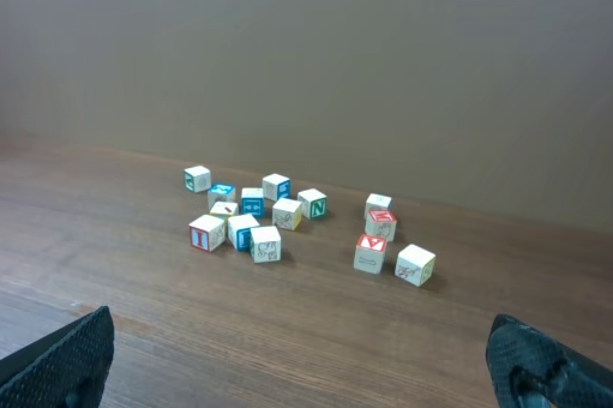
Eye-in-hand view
The cream cube near (415, 263): which way does the blue-marked cube near (241, 222) have to move to get there, right or left? -> right
Can you confirm whether the cream cube near (415, 263) is wider than 20 mm? -> yes
